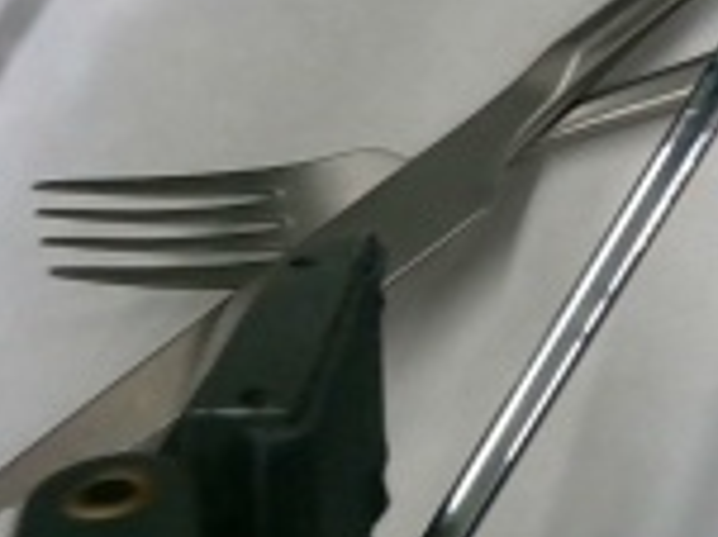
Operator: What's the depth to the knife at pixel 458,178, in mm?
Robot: The knife at pixel 458,178 sits about 172 millimetres away.
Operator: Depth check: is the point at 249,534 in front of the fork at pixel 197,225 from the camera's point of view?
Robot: Yes.
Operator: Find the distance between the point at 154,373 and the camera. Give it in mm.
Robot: 163 millimetres, roughly.
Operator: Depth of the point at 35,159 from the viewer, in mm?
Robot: Looks like 201 millimetres.
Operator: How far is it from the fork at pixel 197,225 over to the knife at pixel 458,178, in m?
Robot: It comes to 0.047 metres.
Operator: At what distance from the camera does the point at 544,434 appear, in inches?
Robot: The point at 544,434 sits about 6.4 inches away.
